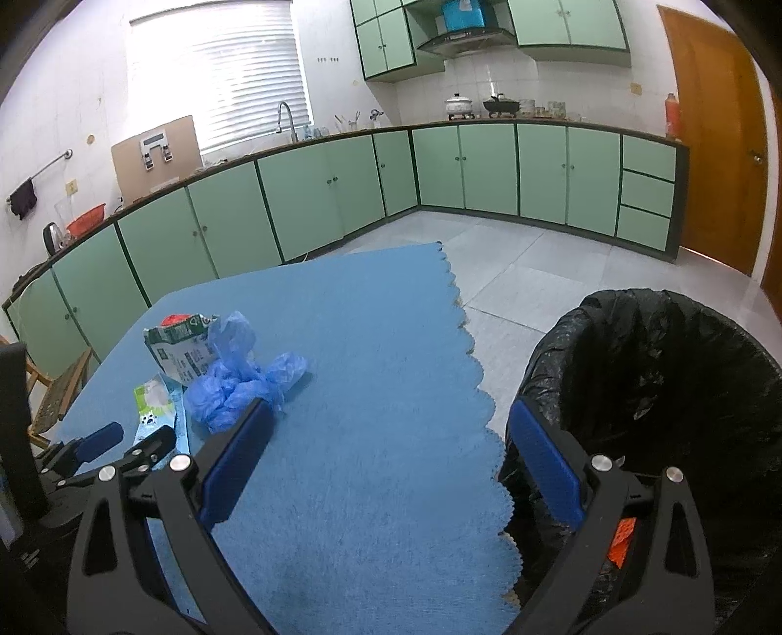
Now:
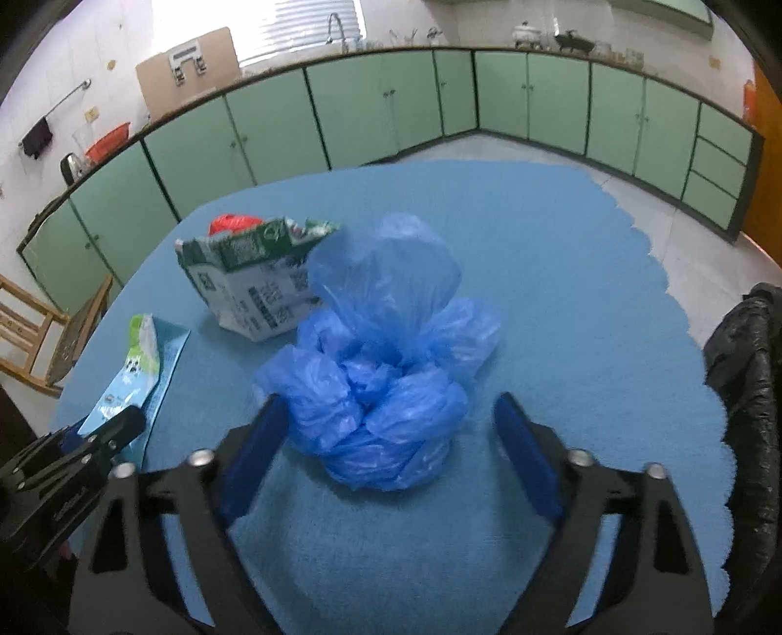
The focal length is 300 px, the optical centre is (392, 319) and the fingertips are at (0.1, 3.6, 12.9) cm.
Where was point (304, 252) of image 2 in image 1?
[210, 331]
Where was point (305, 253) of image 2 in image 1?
[210, 332]
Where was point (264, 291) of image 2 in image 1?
[193, 355]
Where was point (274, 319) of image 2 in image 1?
[200, 371]
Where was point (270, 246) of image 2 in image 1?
[193, 328]
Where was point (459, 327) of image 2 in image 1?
[279, 365]
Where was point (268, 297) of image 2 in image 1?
[195, 358]
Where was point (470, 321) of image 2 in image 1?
[285, 362]
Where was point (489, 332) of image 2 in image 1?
[298, 368]
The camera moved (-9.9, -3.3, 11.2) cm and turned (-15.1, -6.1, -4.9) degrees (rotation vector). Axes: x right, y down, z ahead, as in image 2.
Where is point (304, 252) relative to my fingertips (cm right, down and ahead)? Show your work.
Match in image 1: (210, 331)
Lens distortion: too large to triangulate
Depth ≈ 13.8 cm
Right of the camera ≈ -4.3 cm
Down from the camera ≈ -3.2 cm
From the fingertips = (right, down, depth) − fingertips = (-4.3, -3.2, 13.8) − (0.1, 3.6, 12.9) = (-4.4, -6.8, 0.9) cm
Between the fingers? no
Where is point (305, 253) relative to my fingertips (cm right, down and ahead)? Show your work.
Match in image 1: (210, 332)
Lens distortion: too large to triangulate
Depth ≈ 13.9 cm
Right of the camera ≈ -4.3 cm
Down from the camera ≈ -3.2 cm
From the fingertips = (right, down, depth) − fingertips = (-4.3, -3.2, 13.9) − (0.1, 3.6, 12.9) = (-4.4, -6.8, 1.0) cm
Between the fingers? no
